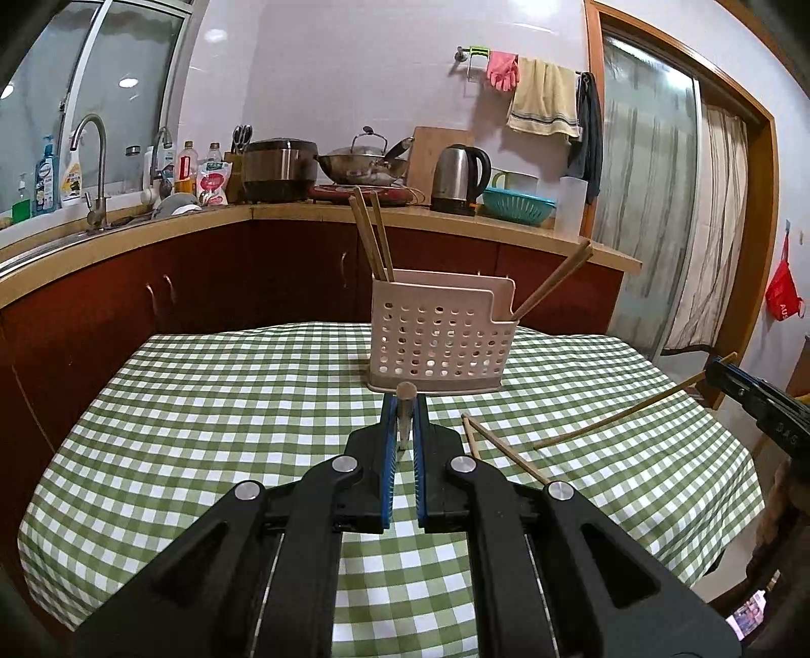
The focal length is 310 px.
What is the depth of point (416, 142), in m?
1.135
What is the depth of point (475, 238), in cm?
73.2
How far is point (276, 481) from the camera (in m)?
0.244
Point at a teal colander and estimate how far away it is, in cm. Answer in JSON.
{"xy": [507, 204], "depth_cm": 95.6}
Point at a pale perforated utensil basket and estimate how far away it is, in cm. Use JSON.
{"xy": [437, 336], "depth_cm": 36.5}
